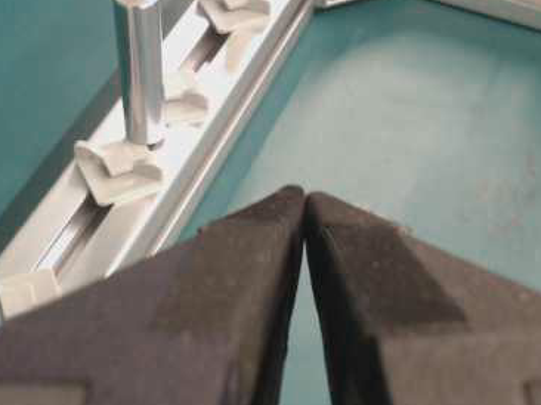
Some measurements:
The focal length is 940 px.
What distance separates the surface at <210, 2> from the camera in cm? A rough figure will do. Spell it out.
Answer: thirty-two centimetres
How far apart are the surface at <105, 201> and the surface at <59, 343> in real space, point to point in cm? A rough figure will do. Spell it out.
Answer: eighteen centimetres
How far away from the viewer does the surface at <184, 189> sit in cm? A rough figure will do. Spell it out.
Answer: twenty-nine centimetres
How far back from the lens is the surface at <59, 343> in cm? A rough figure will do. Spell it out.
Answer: eight centimetres
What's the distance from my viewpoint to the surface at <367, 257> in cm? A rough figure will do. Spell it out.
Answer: eleven centimetres
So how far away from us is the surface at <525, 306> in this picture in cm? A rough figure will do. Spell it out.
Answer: nine centimetres
